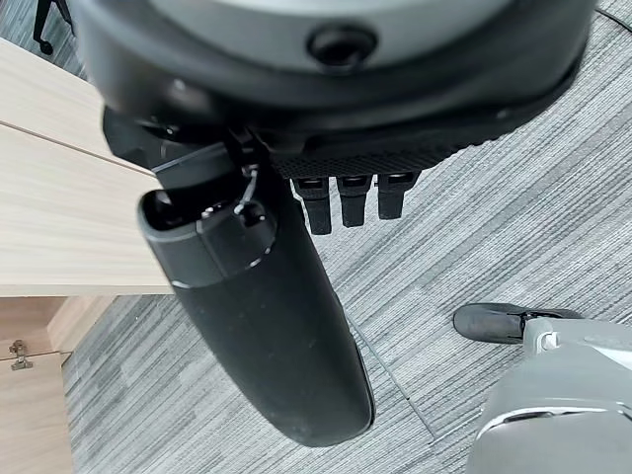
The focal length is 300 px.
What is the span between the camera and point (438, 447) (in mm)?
555

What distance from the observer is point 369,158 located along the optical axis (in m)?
0.069

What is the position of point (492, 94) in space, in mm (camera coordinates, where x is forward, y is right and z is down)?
(50, 30, -26)

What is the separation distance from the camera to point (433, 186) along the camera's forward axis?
23.58 inches

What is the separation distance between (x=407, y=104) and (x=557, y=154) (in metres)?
0.634

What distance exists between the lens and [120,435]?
1.006 meters

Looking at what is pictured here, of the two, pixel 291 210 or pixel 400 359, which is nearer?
pixel 291 210

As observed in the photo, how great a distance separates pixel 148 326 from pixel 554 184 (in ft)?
3.671

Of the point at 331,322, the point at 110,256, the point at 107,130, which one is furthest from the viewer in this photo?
the point at 110,256

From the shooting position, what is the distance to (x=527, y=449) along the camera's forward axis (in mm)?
122

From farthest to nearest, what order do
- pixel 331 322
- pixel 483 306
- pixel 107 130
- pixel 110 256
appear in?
pixel 483 306 > pixel 110 256 > pixel 331 322 > pixel 107 130

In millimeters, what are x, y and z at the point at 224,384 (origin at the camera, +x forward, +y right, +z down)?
(796, -238, 365)

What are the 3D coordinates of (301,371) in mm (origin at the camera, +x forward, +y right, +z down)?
(80, -3, 33)

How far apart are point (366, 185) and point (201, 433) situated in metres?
0.946

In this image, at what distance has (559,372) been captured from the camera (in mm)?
172

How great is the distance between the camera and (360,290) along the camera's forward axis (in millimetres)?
646

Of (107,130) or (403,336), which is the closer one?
(107,130)

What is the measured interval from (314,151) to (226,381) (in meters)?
0.855

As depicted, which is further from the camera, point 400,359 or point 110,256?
point 400,359

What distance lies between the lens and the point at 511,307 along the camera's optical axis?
1.700 ft

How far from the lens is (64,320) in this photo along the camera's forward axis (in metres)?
1.071

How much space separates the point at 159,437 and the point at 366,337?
2.456 ft

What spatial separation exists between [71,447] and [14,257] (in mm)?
1026
